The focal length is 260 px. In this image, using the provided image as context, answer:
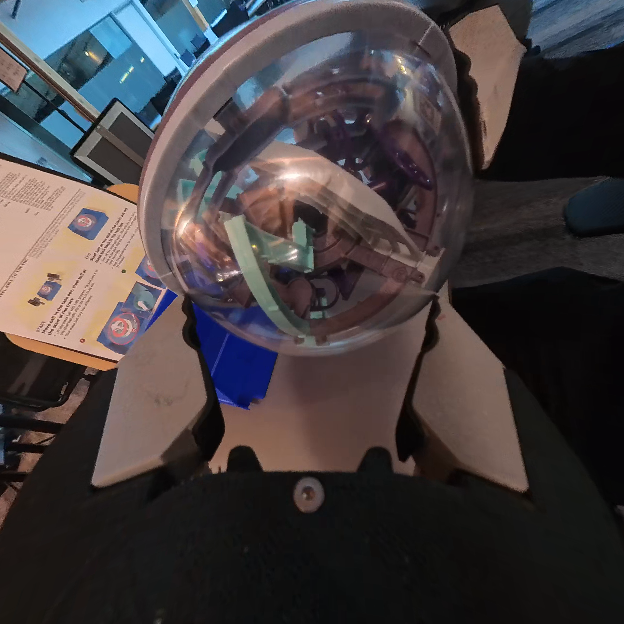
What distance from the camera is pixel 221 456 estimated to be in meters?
0.350

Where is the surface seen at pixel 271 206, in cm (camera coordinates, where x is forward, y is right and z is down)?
(8.9, -1.4, -3.6)

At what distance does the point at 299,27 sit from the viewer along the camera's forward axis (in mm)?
73

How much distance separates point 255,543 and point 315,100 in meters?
0.113

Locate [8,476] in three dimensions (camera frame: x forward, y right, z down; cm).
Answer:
(122.2, -141.5, 76.7)

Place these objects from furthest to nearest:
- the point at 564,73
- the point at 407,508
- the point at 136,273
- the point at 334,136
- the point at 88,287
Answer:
1. the point at 136,273
2. the point at 88,287
3. the point at 564,73
4. the point at 334,136
5. the point at 407,508

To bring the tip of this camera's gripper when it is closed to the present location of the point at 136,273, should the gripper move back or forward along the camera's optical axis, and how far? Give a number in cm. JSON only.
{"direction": "forward", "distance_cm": 31.9}

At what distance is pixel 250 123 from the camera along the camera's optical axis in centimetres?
8.2

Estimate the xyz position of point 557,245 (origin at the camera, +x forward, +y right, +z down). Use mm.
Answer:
(956, 896, -244)

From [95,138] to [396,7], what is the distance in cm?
101.8

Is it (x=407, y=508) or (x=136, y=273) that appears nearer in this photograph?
(x=407, y=508)

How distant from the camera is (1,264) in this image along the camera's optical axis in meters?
0.401

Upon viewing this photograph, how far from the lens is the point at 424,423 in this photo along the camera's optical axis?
67mm

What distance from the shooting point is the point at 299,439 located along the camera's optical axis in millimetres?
303

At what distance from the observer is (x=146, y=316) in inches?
18.17

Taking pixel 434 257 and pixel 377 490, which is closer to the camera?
pixel 377 490

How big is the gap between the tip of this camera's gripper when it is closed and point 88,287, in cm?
46.4

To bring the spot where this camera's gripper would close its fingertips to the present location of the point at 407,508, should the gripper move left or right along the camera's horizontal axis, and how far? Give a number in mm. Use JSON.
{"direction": "right", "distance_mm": 18}

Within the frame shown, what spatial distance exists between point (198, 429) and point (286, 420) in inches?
11.03

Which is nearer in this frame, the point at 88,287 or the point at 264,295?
the point at 264,295

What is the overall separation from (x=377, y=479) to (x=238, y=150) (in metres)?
0.098

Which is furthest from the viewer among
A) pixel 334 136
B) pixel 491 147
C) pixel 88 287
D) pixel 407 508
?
pixel 88 287

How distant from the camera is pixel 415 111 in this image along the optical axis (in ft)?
0.289

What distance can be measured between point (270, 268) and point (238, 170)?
0.034 m

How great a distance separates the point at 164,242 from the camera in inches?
4.01

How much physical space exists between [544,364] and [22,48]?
7095 millimetres

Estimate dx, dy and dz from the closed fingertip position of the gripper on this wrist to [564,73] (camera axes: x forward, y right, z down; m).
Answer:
(0.038, 0.183, -0.158)
